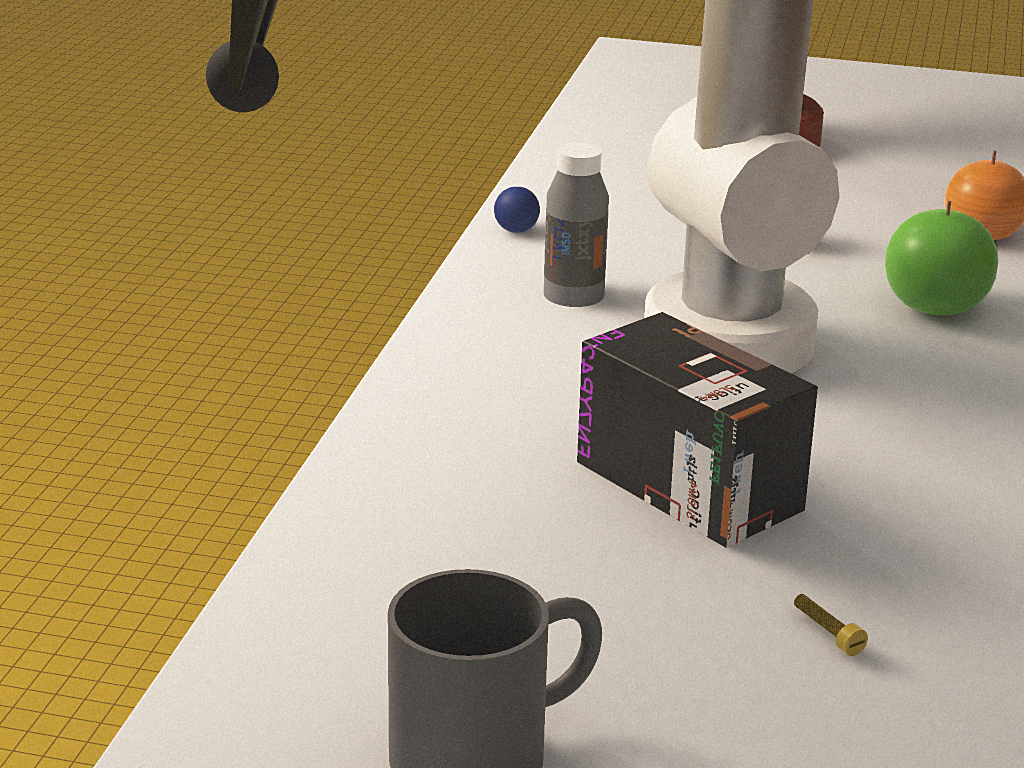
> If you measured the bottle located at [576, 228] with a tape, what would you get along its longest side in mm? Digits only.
113
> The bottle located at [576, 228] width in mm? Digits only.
42
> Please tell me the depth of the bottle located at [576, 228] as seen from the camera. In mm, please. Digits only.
1341
